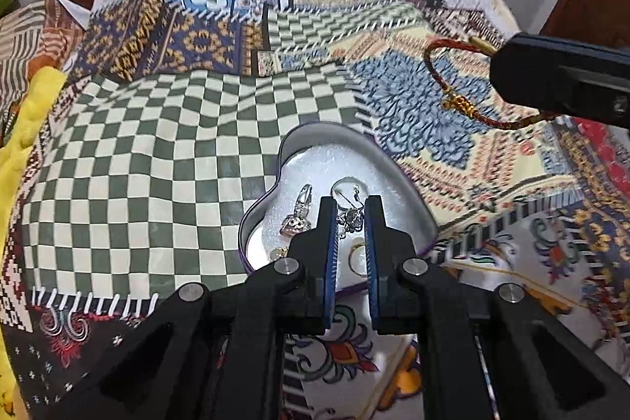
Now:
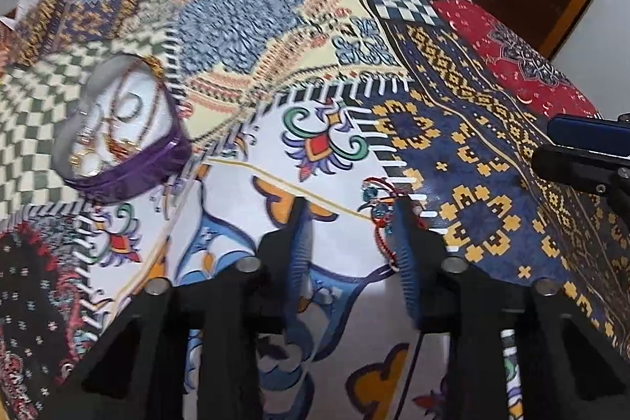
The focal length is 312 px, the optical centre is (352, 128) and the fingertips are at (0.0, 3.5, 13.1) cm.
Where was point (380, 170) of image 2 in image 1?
[589, 271]
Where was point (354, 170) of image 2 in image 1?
[576, 272]
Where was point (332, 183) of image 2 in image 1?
[568, 283]
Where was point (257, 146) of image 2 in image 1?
[517, 255]
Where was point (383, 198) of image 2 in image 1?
[594, 292]
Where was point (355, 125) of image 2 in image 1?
[569, 234]
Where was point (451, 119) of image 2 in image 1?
[609, 225]
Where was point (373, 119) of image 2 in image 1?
[577, 228]
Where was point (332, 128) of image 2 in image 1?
[559, 237]
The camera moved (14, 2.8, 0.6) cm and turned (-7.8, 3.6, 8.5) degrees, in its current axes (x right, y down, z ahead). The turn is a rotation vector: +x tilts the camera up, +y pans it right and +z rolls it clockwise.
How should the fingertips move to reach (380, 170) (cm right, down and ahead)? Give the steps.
In image 1: (589, 271)
Lens distortion: too large to triangulate
Estimated depth ≈ 15.6 cm
Right of the camera = (x − centre x) × depth ÷ focal length = (380 − 352) × 15.6 ÷ 312 = 1.4 cm
Down from the camera = (y − centre y) × depth ÷ focal length = (170 − 128) × 15.6 ÷ 312 = 2.1 cm
Offset = (right, down, depth) − fingertips = (1.4, 2.1, 15.6) − (0.0, 3.5, 13.1) = (1.4, -1.4, 2.5) cm
Between the fingers? no
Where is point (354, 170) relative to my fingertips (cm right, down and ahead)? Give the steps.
In image 1: (576, 272)
Lens distortion: too large to triangulate
Estimated depth ≈ 15.4 cm
Right of the camera = (x − centre x) × depth ÷ focal length = (354 − 352) × 15.4 ÷ 312 = 0.1 cm
Down from the camera = (y − centre y) × depth ÷ focal length = (170 − 128) × 15.4 ÷ 312 = 2.1 cm
Offset = (right, down, depth) − fingertips = (0.1, 2.1, 15.4) − (0.0, 3.5, 13.1) = (0.1, -1.4, 2.3) cm
Between the fingers? no
